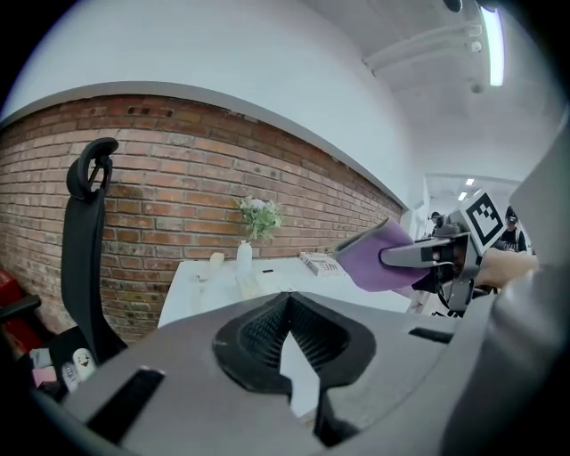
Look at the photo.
Say whether the point at (375, 259) is located less than 0.32 metres from the camera that shot this. Reply YES or NO. YES
Tell me the distance between the point at (375, 259) and the surface at (383, 226). 0.054 metres
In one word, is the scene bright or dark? Bright
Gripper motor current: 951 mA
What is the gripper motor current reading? 951 mA
Which is farther from the spot the photo was taken from, the surface at (327, 154) or the surface at (354, 276)? The surface at (327, 154)
Which is nearer in depth, the surface at (383, 226) or the surface at (348, 167)? The surface at (383, 226)
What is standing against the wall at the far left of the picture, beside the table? A black office chair
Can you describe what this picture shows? A wide-angle view over a gripper shows a white table with flowers in a white vase against a brick wall, a black chair to the left, and another gripper holding a purple item on the right.
